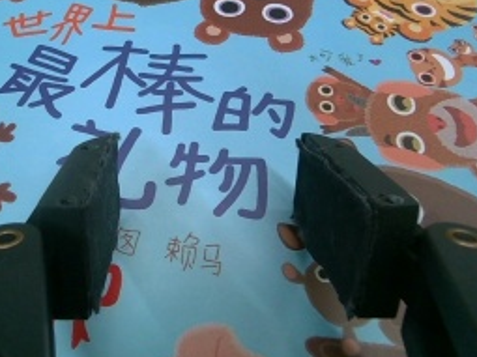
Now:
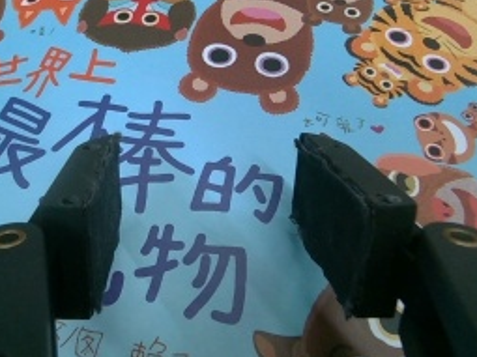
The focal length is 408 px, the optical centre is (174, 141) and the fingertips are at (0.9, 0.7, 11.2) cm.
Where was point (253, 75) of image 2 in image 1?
[261, 22]
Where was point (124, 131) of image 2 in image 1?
[147, 69]
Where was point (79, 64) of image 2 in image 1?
[100, 16]
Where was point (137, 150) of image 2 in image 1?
[160, 84]
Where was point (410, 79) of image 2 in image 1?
[402, 22]
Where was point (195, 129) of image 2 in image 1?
[212, 66]
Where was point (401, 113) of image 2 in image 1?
[395, 49]
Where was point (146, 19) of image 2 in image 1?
out of view
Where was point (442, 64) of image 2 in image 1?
[429, 10]
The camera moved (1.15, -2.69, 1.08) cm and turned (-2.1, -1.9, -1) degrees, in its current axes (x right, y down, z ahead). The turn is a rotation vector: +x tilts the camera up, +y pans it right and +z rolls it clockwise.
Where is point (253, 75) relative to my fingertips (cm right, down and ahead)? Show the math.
Match in image 1: (261, 22)
Lens distortion: small
Without the rotation = (261, 22) rotated by (2.1, 1.9, 1) degrees = (279, 6)
Disparity in y = 6 - 75 = -69 px
Pixels from centre = 6 - 141 = -135 px
Depth = (focal length * move down - pixels from centre * move ahead) / disparity = (408 * (-2.69) - (-135) * 1.08) / (-69) = (-1097.52 - (-145.8)) / (-69) = -951.72 / (-69) = 13.8 cm
Right of the camera = (x - centre x) * depth / focal length = (253 - 174) * 13.8 / 408 = 2.7 cm
Down from the camera = (y - centre y) * depth / focal length = (75 - 141) * 13.8 / 408 = -2.2 cm
From the fingertips = (right, down, depth) - fingertips = (2.7, -2.2, 13.8) - (0.9, 0.7, 11.2) = (1.8, -2.9, 2.6) cm
Between the fingers? no
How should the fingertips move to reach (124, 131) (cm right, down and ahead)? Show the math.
Match in image 1: (147, 69)
Lens distortion: small
Without the rotation = (147, 69) rotated by (2.1, 1.9, 1) degrees = (162, 53)
Disparity in y = 53 - 131 = -78 px
Pixels from centre = 53 - 141 = -88 px
Depth = (focal length * move down - pixels from centre * move ahead) / disparity = (408 * (-2.69) - (-88) * 1.08) / (-78) = (-1097.52 - (-95.04)) / (-78) = -1002.48 / (-78) = 12.9 cm
Right of the camera = (x - centre x) * depth / focal length = (124 - 174) * 12.9 / 408 = -1.6 cm
Down from the camera = (y - centre y) * depth / focal length = (131 - 141) * 12.9 / 408 = -0.3 cm
From the fingertips = (right, down, depth) - fingertips = (-1.6, -0.3, 12.9) - (0.9, 0.7, 11.2) = (-2.5, -1.0, 1.7) cm
Between the fingers? no
